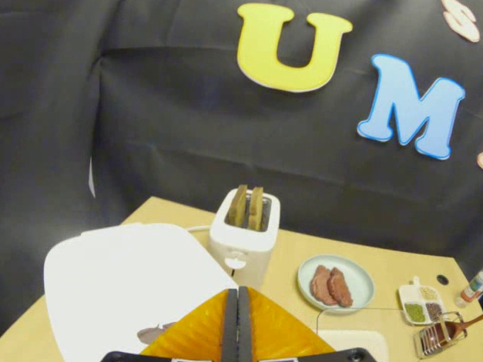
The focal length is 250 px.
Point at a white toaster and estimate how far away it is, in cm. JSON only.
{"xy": [241, 246], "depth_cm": 46.4}
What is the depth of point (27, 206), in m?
0.619
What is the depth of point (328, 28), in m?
0.578
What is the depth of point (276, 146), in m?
0.763
